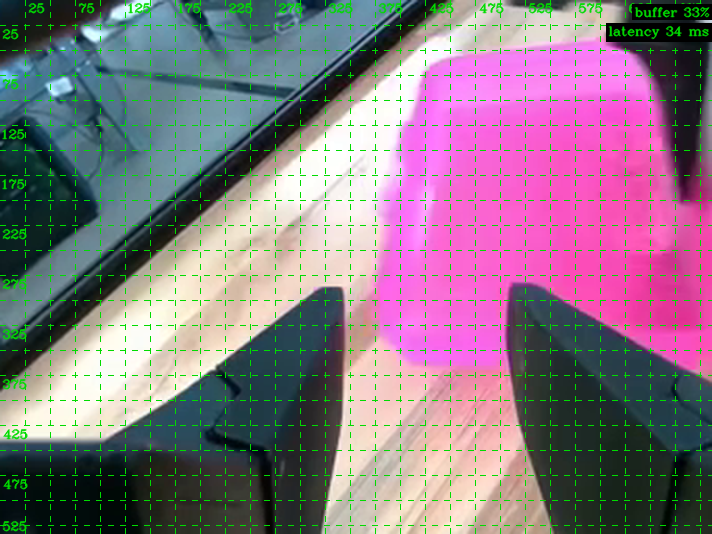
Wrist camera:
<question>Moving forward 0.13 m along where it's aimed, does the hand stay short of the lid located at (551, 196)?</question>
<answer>yes</answer>
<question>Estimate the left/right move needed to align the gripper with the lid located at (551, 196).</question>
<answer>0.083 m to the right</answer>
